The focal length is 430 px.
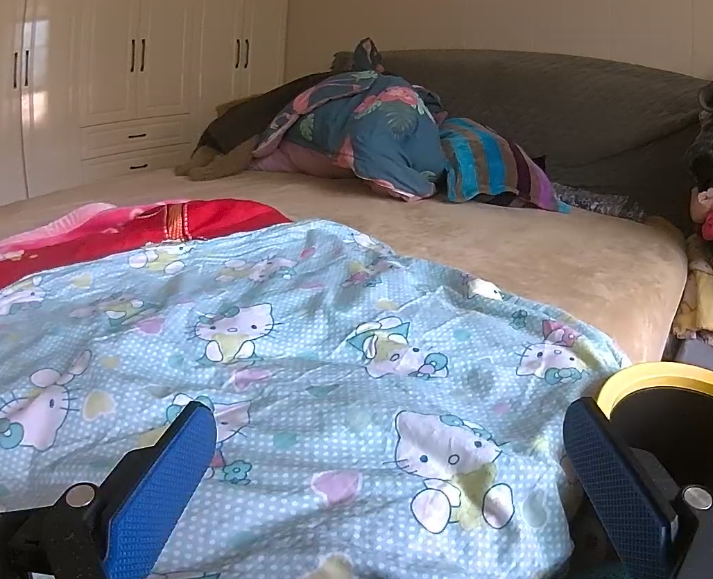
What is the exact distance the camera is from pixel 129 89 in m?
2.292

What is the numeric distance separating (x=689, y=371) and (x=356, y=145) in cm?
100.5

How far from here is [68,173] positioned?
7.210ft

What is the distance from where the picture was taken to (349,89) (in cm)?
137.3

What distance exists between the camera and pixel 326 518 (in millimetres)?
240

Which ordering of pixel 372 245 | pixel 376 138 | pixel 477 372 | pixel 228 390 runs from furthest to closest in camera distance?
pixel 376 138 → pixel 372 245 → pixel 477 372 → pixel 228 390

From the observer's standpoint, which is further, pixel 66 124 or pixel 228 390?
pixel 66 124

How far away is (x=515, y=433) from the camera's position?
326 mm

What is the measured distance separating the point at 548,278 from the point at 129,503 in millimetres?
748

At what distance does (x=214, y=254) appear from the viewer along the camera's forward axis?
658 mm

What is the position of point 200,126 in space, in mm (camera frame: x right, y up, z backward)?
(-1126, 1159, -2759)

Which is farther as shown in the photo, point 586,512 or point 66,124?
point 66,124

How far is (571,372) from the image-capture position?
397 millimetres

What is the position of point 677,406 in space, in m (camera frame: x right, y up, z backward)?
(0.356, -0.132, -0.365)

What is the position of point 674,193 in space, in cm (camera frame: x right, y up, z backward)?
(117.6, 36.3, -123.8)

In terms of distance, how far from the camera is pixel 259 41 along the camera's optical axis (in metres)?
2.810

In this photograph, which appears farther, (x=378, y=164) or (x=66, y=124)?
(x=66, y=124)

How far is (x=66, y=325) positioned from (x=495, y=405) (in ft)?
1.585

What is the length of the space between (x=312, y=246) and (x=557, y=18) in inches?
71.30

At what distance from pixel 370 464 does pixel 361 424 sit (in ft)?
0.125

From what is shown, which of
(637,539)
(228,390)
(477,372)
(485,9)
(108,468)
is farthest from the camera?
(485,9)

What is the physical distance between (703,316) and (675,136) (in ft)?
2.635

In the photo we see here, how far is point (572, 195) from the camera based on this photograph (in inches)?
54.50
